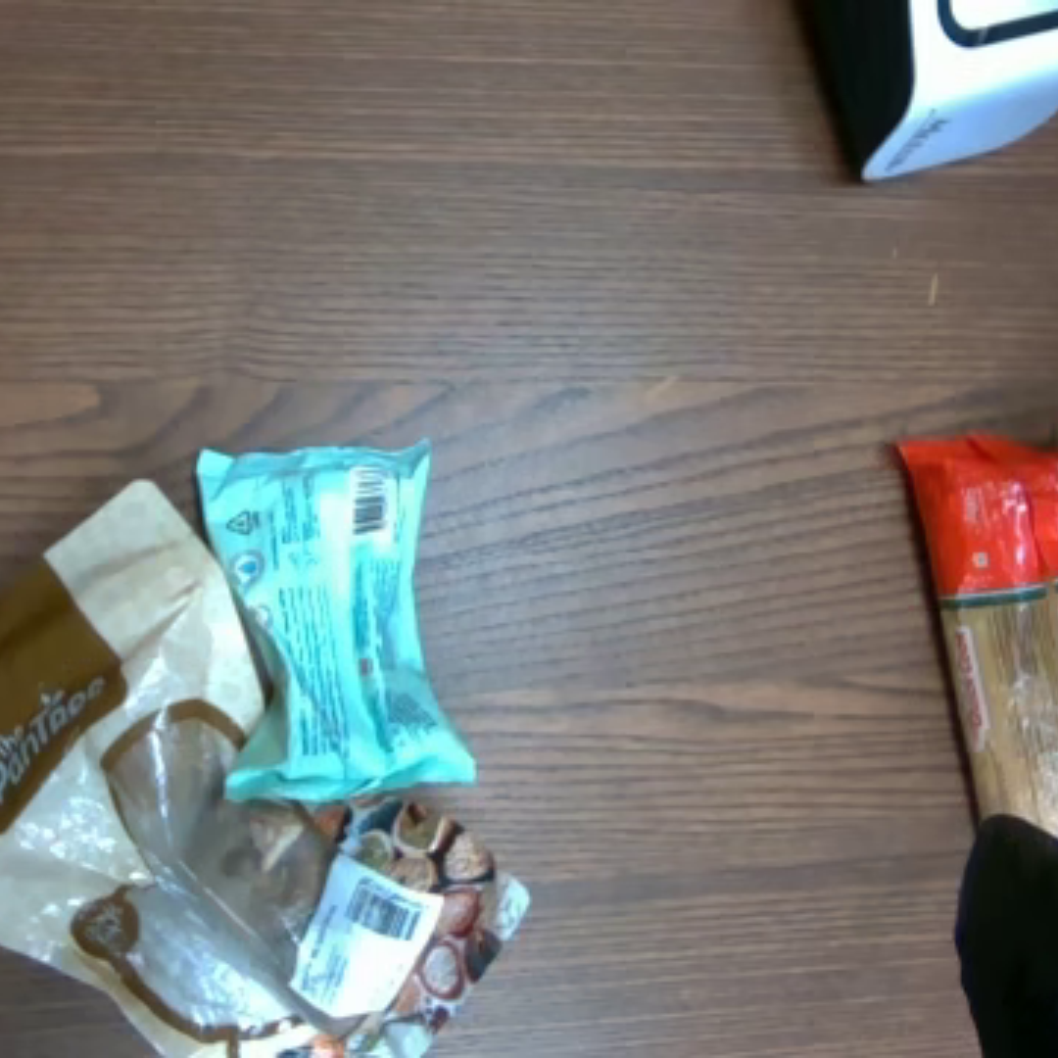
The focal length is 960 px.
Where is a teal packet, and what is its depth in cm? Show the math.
Pixel: (315, 509)
Endpoints: (320, 452), (352, 794)
Size in the image = √((352 - 320)² + (794 - 452)²) = 343 px
True size ≈ 12.3 cm
Depth = focal length × true size / size in the image = 960 × 12.3 / 343 = 34.4 cm
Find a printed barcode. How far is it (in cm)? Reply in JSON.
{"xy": [383, 912], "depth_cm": 31.0}
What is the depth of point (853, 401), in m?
0.398
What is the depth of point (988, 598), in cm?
37.8
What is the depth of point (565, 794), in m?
0.367
